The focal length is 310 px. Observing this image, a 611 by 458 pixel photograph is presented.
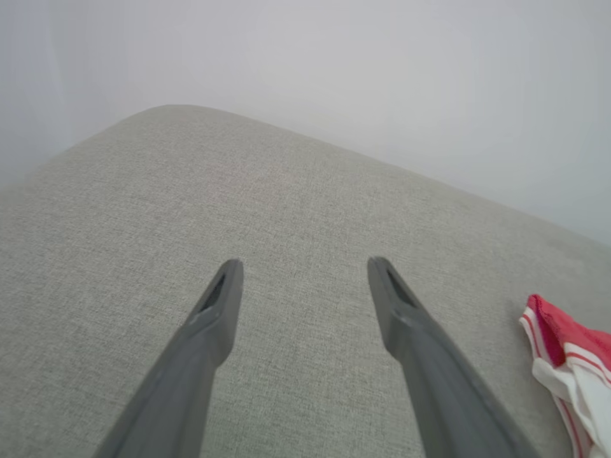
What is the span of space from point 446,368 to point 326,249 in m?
0.202

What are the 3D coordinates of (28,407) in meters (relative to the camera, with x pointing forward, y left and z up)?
(0.145, 0.136, -0.088)

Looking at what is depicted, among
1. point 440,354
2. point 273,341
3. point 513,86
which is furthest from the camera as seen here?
point 513,86

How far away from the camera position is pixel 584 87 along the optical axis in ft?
1.651

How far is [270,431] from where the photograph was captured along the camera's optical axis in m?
0.161

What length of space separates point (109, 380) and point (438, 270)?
0.258 meters

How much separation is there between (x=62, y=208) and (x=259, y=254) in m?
0.163

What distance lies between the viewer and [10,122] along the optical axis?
0.640 meters

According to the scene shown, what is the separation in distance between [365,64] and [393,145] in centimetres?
15.6

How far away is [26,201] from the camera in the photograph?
9.78 inches

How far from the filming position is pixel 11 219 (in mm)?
230

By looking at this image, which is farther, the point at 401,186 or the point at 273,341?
the point at 401,186

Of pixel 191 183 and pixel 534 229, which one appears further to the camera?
pixel 534 229

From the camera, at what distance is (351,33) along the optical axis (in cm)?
51.7

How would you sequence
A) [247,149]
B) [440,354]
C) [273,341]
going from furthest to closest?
[247,149] > [273,341] > [440,354]

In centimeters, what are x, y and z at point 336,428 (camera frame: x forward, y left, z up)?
(16.8, -1.8, -11.2)

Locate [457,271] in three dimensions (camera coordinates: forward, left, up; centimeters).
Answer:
(28.1, -14.0, -3.9)

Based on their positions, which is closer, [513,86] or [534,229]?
[534,229]

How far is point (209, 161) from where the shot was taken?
0.336 m

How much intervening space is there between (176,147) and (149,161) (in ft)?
0.140

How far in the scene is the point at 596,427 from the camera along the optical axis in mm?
176

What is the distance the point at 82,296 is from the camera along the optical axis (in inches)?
7.52

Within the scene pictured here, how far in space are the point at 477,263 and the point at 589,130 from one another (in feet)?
1.531
